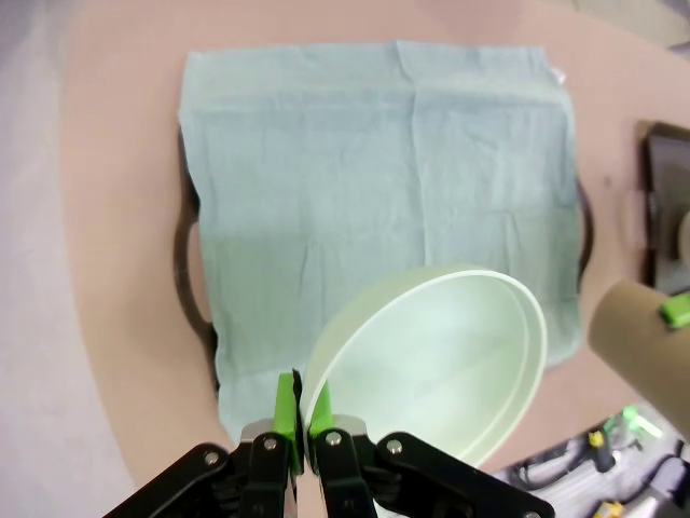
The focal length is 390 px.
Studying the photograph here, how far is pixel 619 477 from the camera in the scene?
73.6 centimetres

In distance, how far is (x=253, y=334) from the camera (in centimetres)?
33.7

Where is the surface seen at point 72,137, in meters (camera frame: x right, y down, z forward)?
(-0.241, -0.119, 0.288)

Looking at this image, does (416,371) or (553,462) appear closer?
(416,371)

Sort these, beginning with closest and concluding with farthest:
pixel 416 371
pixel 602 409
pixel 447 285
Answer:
pixel 447 285
pixel 416 371
pixel 602 409

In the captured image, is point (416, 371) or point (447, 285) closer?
point (447, 285)

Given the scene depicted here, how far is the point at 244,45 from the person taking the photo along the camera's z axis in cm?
31.0

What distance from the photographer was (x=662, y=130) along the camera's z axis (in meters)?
0.411

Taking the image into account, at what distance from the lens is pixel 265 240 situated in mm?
329

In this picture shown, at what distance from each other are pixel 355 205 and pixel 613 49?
46.0 centimetres

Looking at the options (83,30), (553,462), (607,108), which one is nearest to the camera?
(83,30)

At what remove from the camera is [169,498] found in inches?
3.08

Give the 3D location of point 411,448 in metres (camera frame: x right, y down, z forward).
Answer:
(0.021, 0.050, 0.099)

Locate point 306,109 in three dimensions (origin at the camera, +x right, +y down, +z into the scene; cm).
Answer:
(-2.5, -13.3, 31.2)

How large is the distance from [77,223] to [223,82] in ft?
0.600

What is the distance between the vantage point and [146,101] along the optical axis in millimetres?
299

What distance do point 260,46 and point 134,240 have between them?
0.678 feet

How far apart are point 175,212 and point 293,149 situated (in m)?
0.116

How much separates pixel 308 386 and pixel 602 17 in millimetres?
617

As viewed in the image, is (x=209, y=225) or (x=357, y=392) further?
(x=209, y=225)

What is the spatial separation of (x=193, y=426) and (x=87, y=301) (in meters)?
0.157

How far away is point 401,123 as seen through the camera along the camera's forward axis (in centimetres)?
33.5

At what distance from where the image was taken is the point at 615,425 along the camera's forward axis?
2.242 ft
